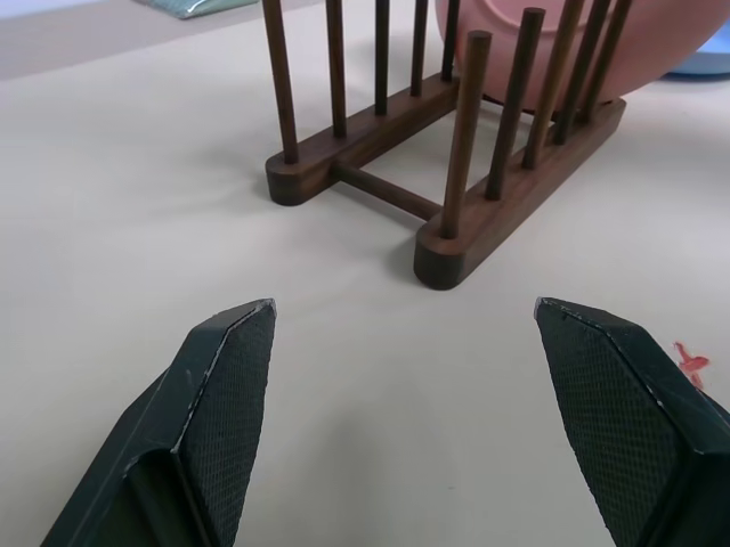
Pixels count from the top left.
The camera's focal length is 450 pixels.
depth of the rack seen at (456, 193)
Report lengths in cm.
around 17.3 centimeters
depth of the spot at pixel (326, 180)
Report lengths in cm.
around 24.0 centimeters
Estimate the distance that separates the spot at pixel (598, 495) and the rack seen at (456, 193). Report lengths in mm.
around 118 millimeters
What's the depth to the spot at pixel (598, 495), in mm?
around 77 millimeters
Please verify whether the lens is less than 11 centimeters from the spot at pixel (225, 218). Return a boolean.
false
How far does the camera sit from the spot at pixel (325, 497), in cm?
around 12.2 centimeters
